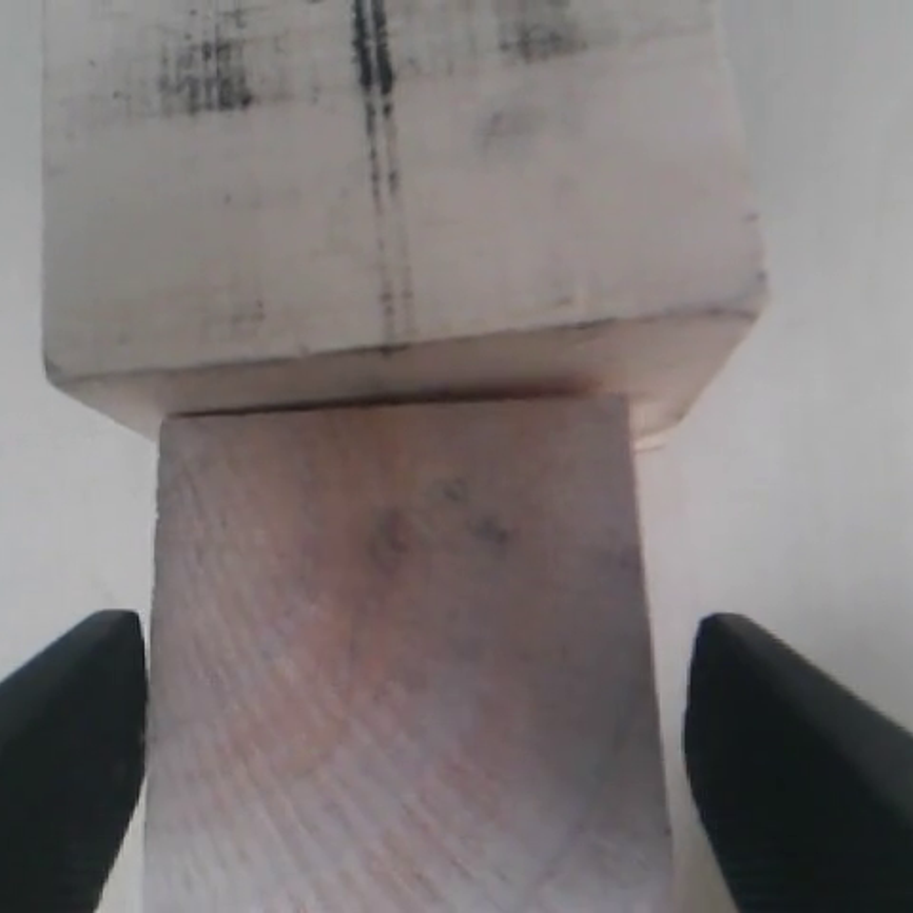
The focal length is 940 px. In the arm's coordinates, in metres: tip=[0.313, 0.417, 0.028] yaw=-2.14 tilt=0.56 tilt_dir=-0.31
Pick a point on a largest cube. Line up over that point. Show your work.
Largest cube: pixel (383, 172)
Spot straight below the gripper: (428, 682)
Error right in the picture ≈ -0.003 m
Error up in the picture ≈ 0.057 m
Picture right, in the arm's axes = (cos(yaw), sin(yaw)) = (cos(-2.14), sin(-2.14)) = (-0.539, -0.842)
Picture up, in the arm's axes = (-sin(yaw), cos(yaw)) = (0.842, -0.539)
Move = error right · picture right + error up · picture up = -0.003 · (-0.539, -0.842) + 0.057 · (0.842, -0.539) = (0.050, -0.028) m
New position = tip + move = (0.313, 0.417) + (0.050, -0.028) = (0.363, 0.389) m
Distance to move = √(0.050² + (-0.028)²) = 0.057 m
Lined up before the move (within 0.02 m)? 0.057 ≥ 0.02, so no
